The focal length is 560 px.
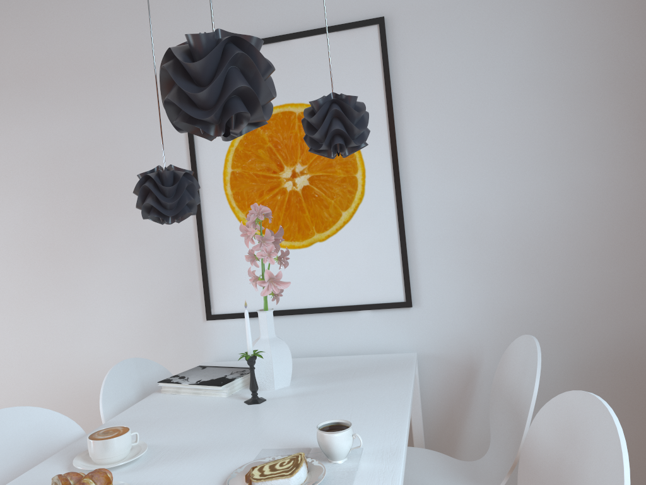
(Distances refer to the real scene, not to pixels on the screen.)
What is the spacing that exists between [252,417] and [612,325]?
4.15 ft

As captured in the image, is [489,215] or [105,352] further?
[105,352]

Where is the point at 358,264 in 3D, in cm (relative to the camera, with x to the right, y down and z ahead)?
(19, 11, 207)

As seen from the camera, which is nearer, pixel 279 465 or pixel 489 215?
pixel 279 465

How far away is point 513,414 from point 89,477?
46.7 inches

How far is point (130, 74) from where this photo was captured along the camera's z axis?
2.26 metres

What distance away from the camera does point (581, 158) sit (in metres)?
1.90

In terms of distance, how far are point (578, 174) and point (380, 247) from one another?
2.35ft

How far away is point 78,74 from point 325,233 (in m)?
1.23

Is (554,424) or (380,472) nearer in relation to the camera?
(380,472)

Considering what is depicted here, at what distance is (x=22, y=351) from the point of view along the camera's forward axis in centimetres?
241

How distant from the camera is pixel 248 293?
2165mm

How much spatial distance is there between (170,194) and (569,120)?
4.46 feet

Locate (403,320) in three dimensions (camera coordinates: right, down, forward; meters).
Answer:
(0.36, 0.31, 2.05)

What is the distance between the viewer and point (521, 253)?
195 cm

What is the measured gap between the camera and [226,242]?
85.8 inches

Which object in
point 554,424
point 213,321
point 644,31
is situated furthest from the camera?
point 213,321

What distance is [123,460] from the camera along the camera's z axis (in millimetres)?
1247

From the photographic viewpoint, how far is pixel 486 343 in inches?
78.1

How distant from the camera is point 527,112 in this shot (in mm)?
1930

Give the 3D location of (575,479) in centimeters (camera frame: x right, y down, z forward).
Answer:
(53, 47, 109)

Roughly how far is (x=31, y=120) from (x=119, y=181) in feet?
1.59

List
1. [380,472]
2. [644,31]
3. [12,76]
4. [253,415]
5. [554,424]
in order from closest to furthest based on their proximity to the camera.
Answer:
[380,472] → [554,424] → [253,415] → [644,31] → [12,76]
